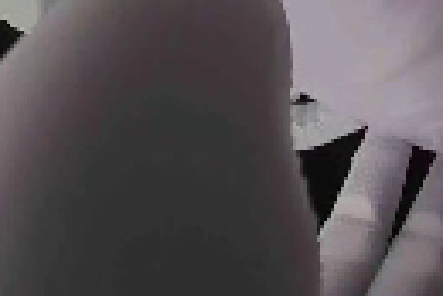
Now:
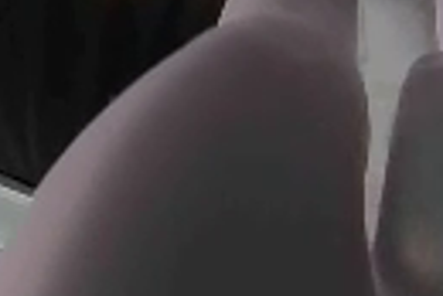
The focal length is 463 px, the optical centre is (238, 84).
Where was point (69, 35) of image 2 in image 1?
out of view
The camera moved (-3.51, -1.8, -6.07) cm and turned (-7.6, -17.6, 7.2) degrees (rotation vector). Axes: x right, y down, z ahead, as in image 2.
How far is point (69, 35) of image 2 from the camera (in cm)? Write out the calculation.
In image 1: out of view, so can't triangulate
Estimated depth: about 134.9 cm
